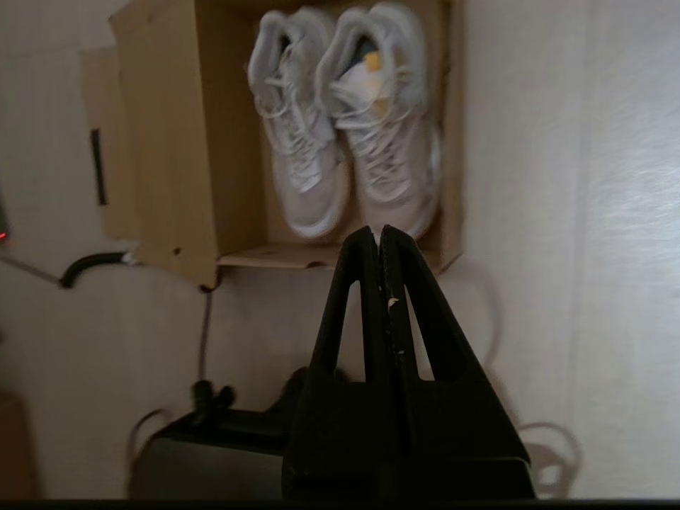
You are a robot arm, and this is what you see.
range the spot at 231,412 to the spot at 22,405 (centimetres):
92.9
the spot at 22,405 z-depth (centimetres):
115.3
true distance the spot at 627,374 to the spot at 300,214 (centimetres):
46.1
